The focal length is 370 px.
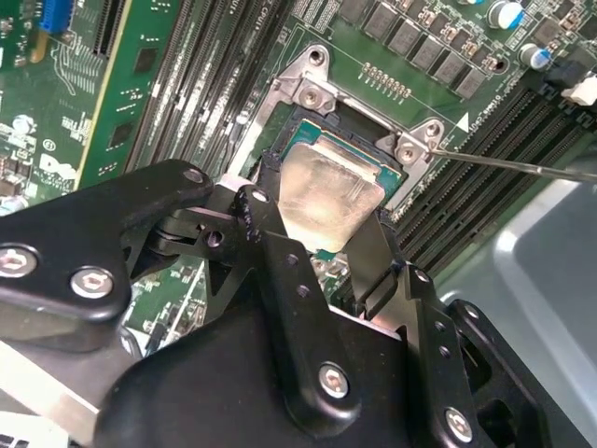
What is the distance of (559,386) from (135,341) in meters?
0.20

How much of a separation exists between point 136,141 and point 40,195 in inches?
2.45

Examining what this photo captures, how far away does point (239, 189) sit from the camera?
0.12m

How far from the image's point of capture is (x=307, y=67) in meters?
0.14

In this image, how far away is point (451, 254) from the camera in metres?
0.19

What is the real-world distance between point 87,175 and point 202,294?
9.8cm

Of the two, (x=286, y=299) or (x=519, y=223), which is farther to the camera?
(x=519, y=223)

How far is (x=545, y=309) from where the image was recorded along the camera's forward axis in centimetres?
14.7

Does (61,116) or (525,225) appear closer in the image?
(61,116)

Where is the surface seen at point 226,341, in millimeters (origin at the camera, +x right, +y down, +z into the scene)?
(-13, 21, 66)

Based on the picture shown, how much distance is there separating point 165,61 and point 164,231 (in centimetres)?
7.3

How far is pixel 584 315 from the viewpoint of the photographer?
134mm

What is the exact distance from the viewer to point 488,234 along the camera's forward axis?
181 mm

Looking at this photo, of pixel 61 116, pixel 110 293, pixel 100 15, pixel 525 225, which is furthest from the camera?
pixel 525 225

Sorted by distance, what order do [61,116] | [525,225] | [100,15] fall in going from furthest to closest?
1. [525,225]
2. [61,116]
3. [100,15]

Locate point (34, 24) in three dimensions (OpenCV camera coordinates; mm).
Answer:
(-85, -65, 120)

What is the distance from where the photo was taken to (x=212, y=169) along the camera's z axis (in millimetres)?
162

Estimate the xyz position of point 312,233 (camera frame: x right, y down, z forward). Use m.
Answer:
(0.006, 0.005, 0.156)

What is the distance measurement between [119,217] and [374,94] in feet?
0.35

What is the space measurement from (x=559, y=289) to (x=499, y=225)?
0.04 meters

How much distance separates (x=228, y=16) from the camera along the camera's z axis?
5.07 inches

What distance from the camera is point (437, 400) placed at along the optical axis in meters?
0.07
